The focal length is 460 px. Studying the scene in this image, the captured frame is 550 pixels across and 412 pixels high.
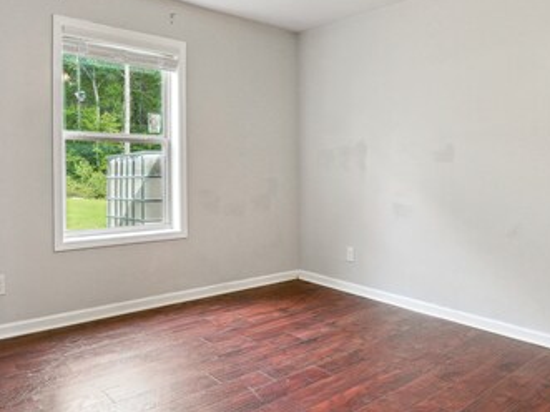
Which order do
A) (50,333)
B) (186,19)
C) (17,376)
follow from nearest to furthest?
(17,376) → (50,333) → (186,19)

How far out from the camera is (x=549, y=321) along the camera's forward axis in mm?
2895

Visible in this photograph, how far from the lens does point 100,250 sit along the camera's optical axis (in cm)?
357

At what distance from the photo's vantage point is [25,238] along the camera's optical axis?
323 cm

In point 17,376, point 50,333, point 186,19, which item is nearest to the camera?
point 17,376

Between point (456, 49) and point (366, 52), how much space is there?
0.88 m

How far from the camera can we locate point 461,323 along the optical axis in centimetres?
335

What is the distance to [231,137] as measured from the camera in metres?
4.23

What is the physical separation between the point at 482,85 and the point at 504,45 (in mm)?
296

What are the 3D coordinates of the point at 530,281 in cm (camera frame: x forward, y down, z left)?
(297, 50, -171)

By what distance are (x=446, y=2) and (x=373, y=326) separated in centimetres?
249

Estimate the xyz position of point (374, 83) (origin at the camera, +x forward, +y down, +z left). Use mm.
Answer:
(3906, -1073, -880)

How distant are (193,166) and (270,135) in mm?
879

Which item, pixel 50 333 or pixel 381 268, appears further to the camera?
pixel 381 268

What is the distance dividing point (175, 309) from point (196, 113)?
1.66 meters

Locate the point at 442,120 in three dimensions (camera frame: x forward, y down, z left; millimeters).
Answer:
(3417, -663, -1300)

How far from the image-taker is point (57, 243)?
132 inches

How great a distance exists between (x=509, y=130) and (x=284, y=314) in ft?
7.00

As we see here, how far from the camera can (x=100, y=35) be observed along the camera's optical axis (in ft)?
11.3

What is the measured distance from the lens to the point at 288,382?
2491 millimetres

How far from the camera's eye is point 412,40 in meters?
3.57

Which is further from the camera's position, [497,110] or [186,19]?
[186,19]
